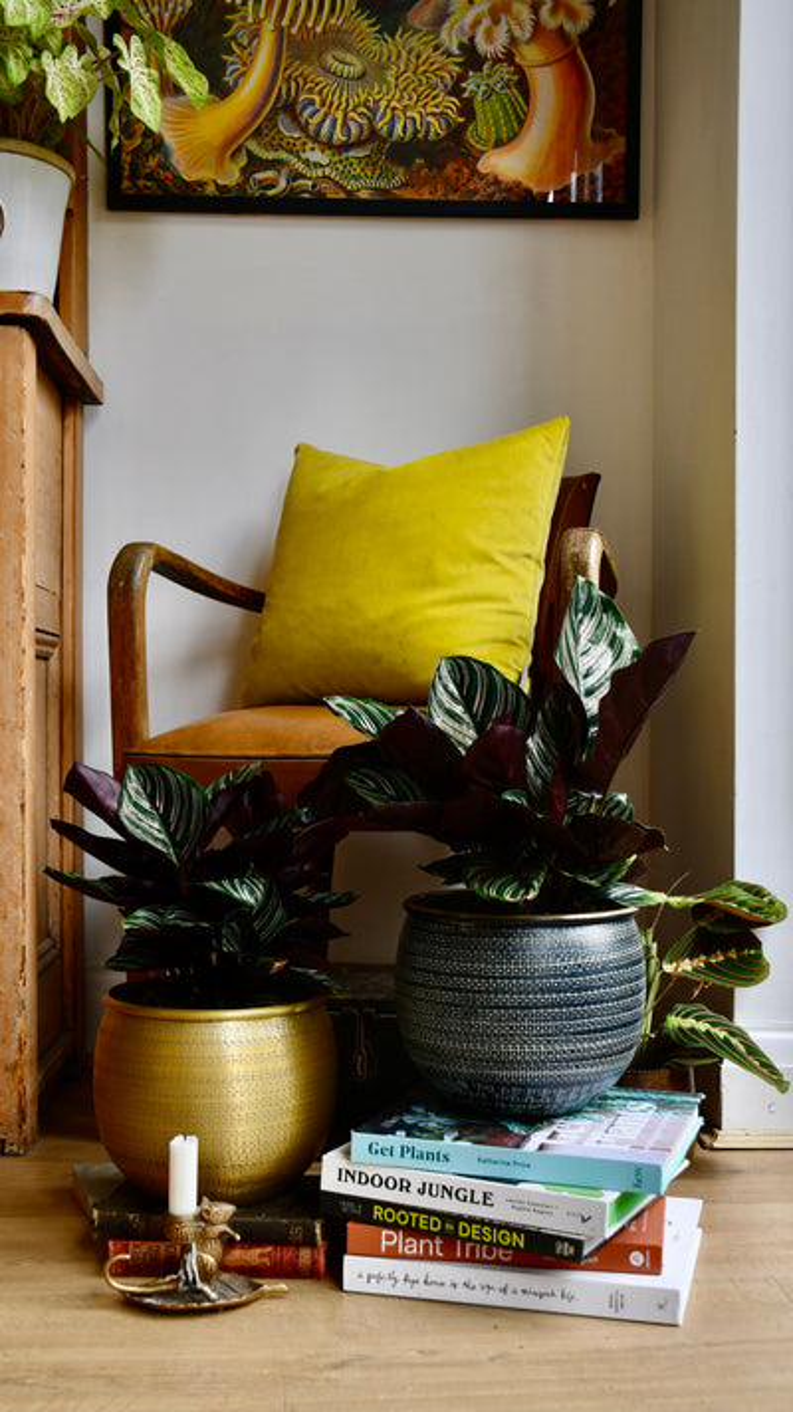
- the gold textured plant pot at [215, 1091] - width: 19 centimeters.
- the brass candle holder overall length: 14 centimeters.
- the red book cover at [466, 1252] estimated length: 24 centimeters.
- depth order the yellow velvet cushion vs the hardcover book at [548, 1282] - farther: The yellow velvet cushion.
